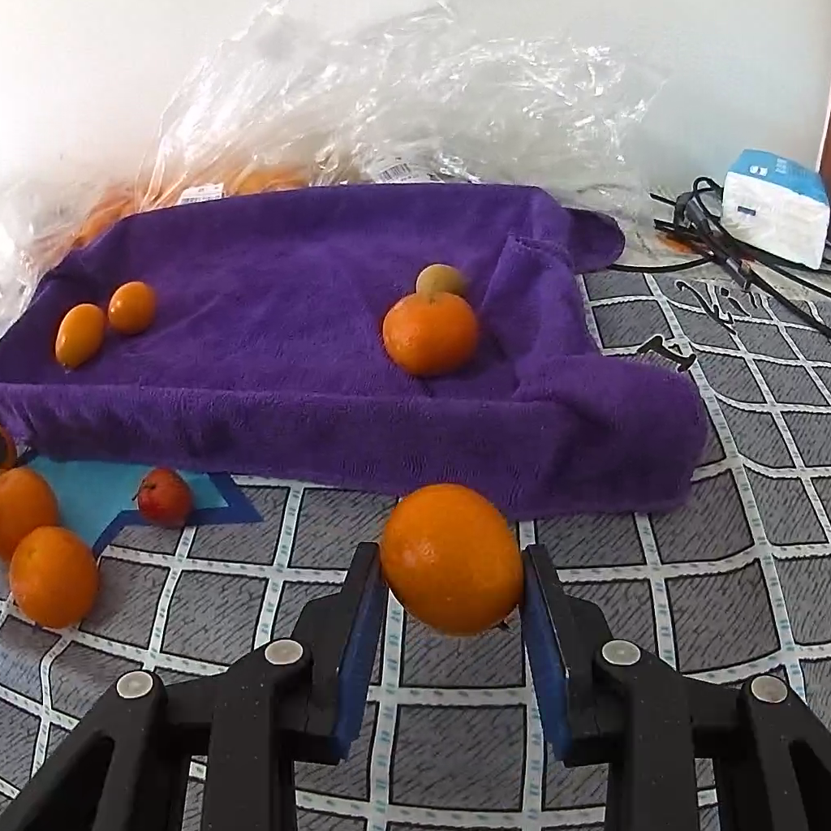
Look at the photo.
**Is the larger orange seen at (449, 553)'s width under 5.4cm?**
yes

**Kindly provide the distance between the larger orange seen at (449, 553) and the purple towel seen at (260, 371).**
The real-world distance between the larger orange seen at (449, 553) and the purple towel seen at (260, 371) is approximately 16.3cm.

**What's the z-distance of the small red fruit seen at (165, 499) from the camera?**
In this image, the depth of the small red fruit seen at (165, 499) is roughly 16.4cm.

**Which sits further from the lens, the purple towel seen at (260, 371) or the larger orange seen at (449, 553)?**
Between the larger orange seen at (449, 553) and the purple towel seen at (260, 371), the one lying at greater depth is the purple towel.

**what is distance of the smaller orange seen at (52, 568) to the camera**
In camera coordinates, the smaller orange seen at (52, 568) has a depth of 13.0cm.

